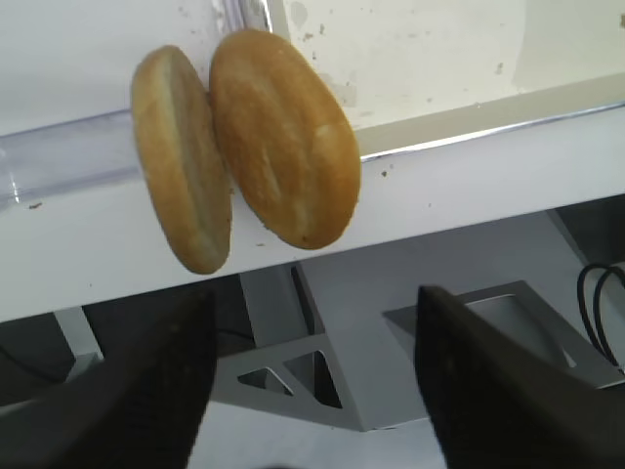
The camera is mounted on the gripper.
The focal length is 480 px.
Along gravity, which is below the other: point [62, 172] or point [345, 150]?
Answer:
It's point [62, 172].
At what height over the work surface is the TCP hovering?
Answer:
The tips are 14.8 centimeters up.
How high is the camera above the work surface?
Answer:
The camera is at 24.9 centimeters.
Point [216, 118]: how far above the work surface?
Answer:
It's 2.5 centimeters up.
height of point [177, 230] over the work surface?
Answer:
It's 9.8 centimeters up.
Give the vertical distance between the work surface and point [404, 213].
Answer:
It's 0.0 centimeters up.
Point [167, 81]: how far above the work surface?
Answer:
Its height is 8.0 centimeters.
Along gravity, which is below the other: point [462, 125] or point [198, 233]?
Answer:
Point [462, 125] is lower.
